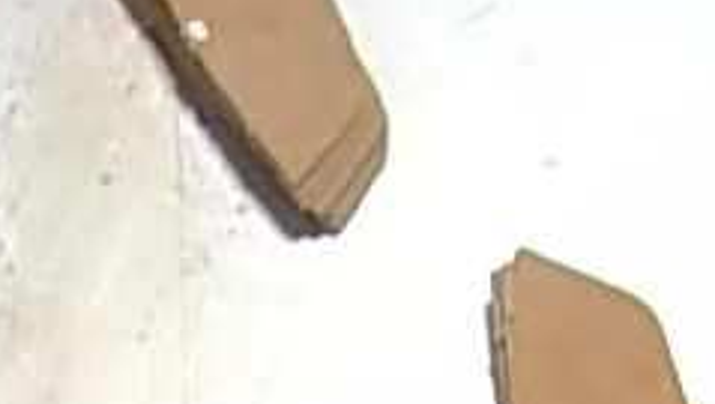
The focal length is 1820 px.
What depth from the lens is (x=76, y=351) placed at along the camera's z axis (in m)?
0.601

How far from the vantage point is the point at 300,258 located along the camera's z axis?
2.066 ft

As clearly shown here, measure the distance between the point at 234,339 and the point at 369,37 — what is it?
13.7 cm

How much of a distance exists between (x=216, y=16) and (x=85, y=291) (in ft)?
0.357

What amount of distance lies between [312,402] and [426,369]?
0.132 feet

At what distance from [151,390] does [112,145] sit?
102 millimetres

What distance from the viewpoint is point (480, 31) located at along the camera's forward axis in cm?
69.2

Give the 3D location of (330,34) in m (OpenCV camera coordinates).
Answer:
(-0.010, -0.059, 0.639)

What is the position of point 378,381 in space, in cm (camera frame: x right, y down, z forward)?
(0.7, 6.0, 61.0)

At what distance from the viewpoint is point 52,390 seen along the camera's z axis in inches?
23.35

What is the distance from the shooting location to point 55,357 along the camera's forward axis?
600mm

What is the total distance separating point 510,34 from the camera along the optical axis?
69.2 centimetres

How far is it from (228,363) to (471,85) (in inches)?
5.80

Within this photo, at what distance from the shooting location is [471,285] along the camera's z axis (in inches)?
24.86

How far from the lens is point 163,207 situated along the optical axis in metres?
0.636

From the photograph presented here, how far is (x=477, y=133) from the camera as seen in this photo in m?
0.665

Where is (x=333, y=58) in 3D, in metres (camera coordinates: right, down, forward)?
(-0.008, -0.050, 0.632)
